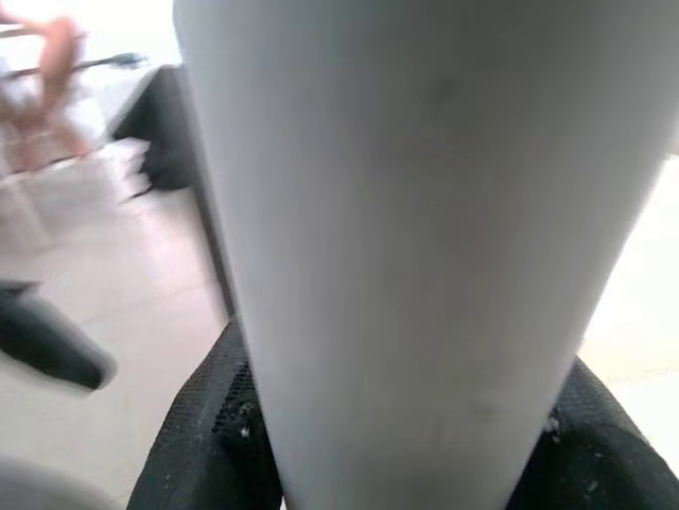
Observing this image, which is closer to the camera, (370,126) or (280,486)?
(370,126)

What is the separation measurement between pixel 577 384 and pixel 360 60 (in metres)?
0.057

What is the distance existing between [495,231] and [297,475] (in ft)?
0.142

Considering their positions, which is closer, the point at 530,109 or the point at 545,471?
the point at 530,109

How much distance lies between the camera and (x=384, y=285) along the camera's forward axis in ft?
0.158

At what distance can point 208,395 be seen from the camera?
6.2 cm

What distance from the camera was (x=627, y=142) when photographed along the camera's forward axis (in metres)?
0.043

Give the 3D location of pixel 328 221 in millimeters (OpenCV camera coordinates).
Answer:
(-1, -3, 46)

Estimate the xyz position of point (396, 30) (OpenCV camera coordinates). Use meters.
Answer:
(0.005, -0.019, 0.036)

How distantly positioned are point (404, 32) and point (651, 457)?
6.3 centimetres

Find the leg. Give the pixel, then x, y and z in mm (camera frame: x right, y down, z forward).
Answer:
(424, 211), at (9, -4, 44)

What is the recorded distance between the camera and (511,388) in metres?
0.057

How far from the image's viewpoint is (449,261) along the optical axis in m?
0.047

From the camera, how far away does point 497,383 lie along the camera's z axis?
0.184 feet

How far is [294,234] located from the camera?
4.7cm

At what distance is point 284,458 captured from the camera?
60 millimetres

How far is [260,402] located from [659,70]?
0.058m
